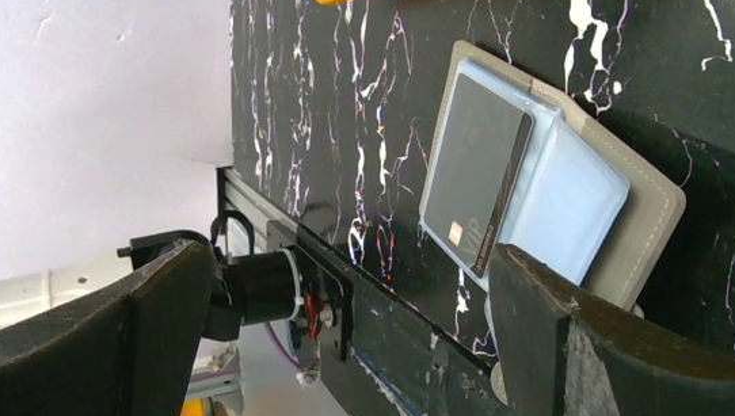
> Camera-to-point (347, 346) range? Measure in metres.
0.467 metres
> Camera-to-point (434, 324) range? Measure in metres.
0.358 metres
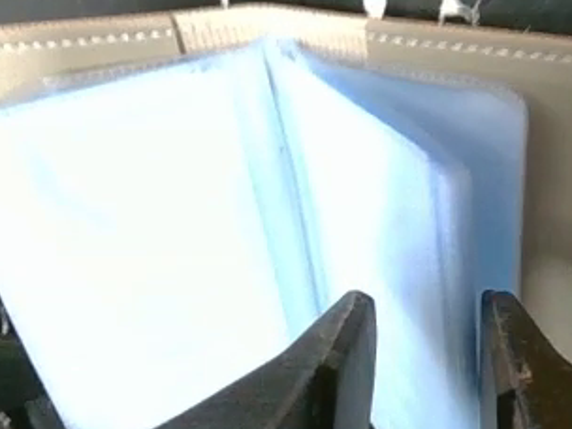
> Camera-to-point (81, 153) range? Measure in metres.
0.172 metres
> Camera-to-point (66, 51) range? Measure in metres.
0.209 metres
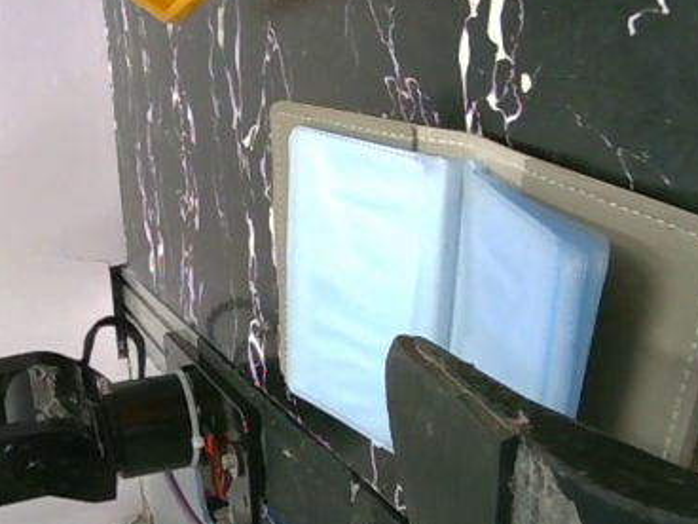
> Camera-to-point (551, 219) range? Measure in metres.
0.182 metres
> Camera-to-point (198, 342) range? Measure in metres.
0.549 metres
